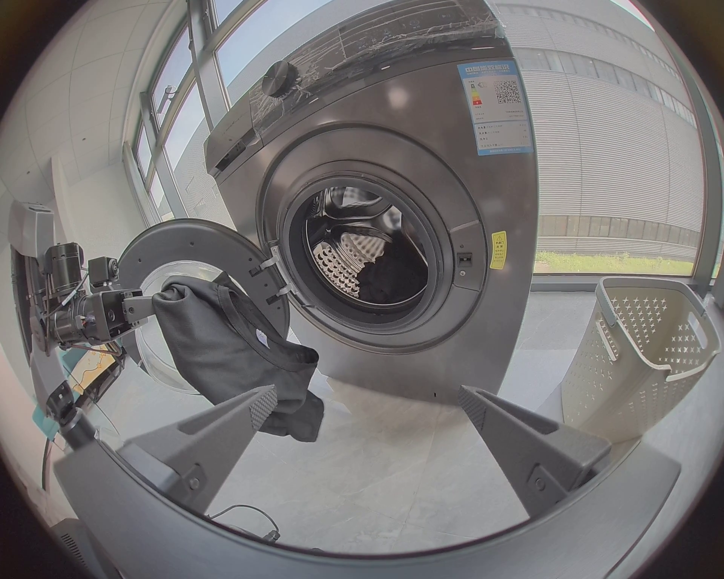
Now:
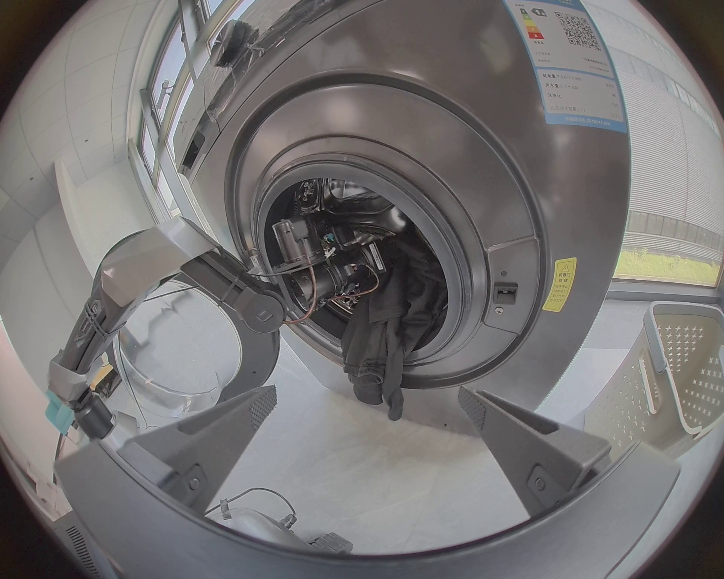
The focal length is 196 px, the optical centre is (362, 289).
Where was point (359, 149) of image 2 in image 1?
[369, 170]
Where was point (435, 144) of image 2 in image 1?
[415, 169]
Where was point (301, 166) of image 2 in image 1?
[328, 178]
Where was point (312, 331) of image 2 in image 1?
[318, 314]
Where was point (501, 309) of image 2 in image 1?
[464, 272]
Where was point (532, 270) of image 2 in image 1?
[478, 241]
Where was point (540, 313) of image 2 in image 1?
[489, 271]
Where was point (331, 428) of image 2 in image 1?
[331, 410]
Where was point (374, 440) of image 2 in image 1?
[372, 417]
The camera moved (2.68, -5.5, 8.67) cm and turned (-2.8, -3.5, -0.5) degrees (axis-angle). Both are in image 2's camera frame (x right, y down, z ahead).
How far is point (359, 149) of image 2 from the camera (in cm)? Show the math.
In image 1: (369, 170)
Lens distortion: too large to triangulate
Depth ≈ 13.8 cm
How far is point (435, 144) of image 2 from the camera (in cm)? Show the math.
In image 1: (415, 169)
Lens distortion: too large to triangulate
Depth ≈ 11.0 cm
